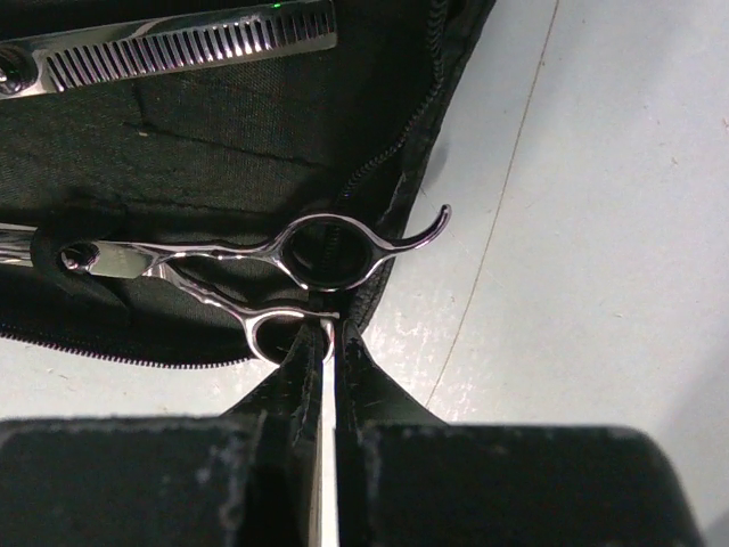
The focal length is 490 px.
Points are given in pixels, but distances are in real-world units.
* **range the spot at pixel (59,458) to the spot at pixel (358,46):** 3.7 inches
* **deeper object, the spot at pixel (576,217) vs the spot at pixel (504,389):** the spot at pixel (504,389)
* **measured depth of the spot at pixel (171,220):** 5.0 inches
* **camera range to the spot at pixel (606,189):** 5.1 inches
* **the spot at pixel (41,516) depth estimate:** 1.1 inches
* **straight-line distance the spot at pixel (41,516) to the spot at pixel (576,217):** 5.2 inches
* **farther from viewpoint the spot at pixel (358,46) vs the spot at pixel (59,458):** the spot at pixel (358,46)
